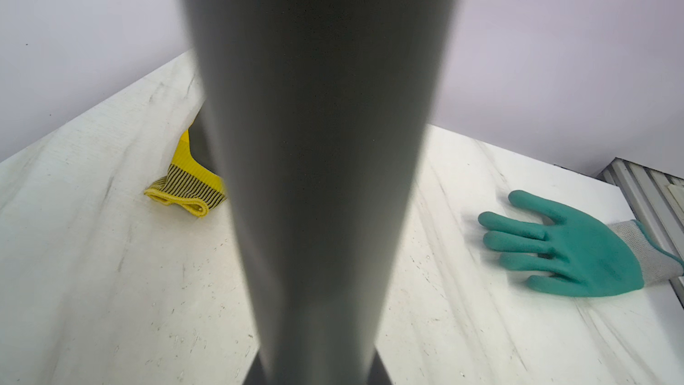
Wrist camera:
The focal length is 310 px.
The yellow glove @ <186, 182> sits 25.9cm from the gripper's fingertips.
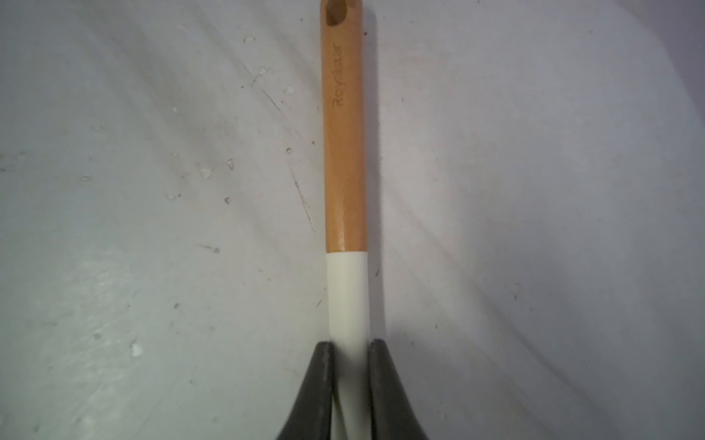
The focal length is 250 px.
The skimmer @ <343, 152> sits 7.5cm from the gripper's fingertips.
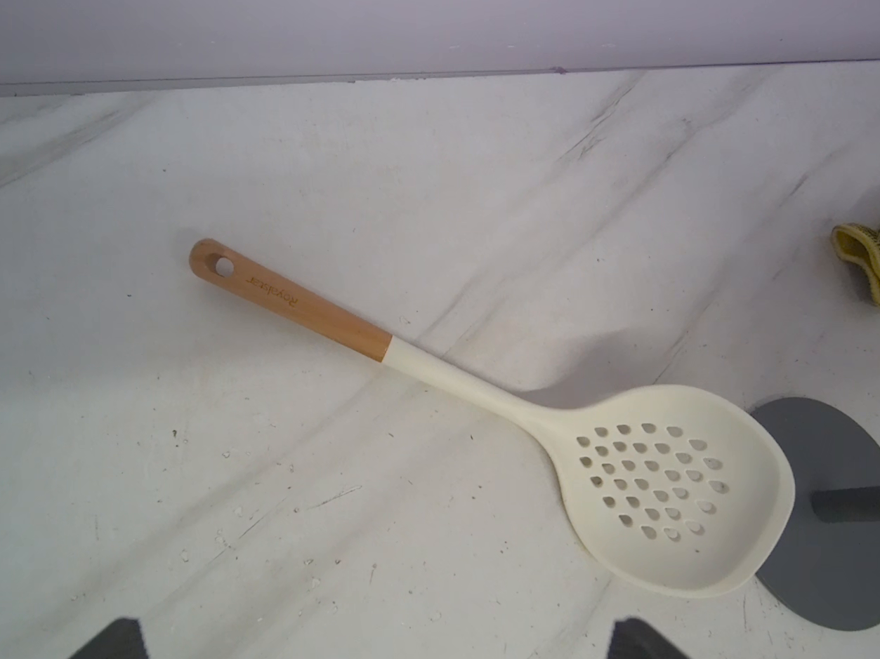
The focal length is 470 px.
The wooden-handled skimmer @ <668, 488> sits 24.9cm from the gripper's fingertips.
